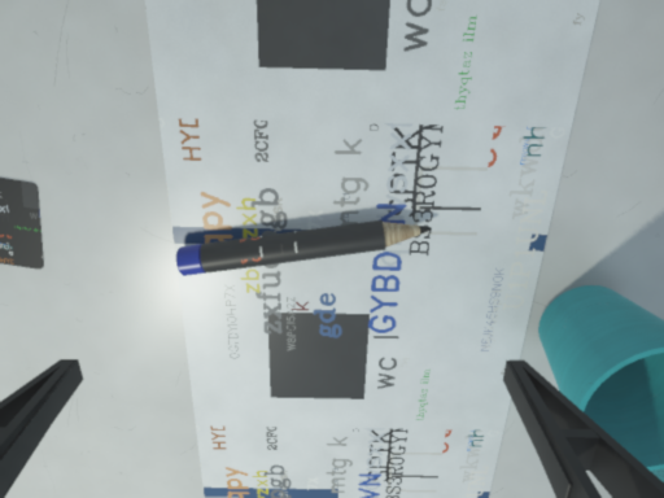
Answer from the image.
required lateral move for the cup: right
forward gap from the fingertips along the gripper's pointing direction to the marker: 0.149 m
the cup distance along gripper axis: 0.106 m
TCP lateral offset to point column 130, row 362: left 0.123 m
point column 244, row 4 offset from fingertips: left 0.033 m, up 0.081 m and forward 0.166 m
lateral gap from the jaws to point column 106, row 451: left 0.154 m
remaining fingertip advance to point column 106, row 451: 0.166 m
